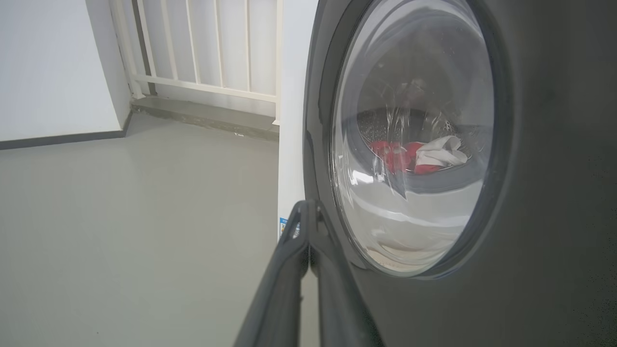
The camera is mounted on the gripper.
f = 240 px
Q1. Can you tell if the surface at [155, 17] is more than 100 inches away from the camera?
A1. No.

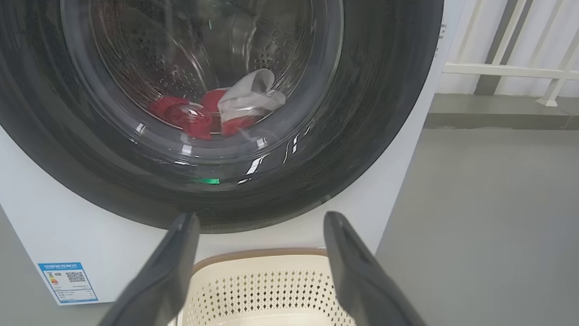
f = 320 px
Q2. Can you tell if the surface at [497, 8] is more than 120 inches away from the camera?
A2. No.

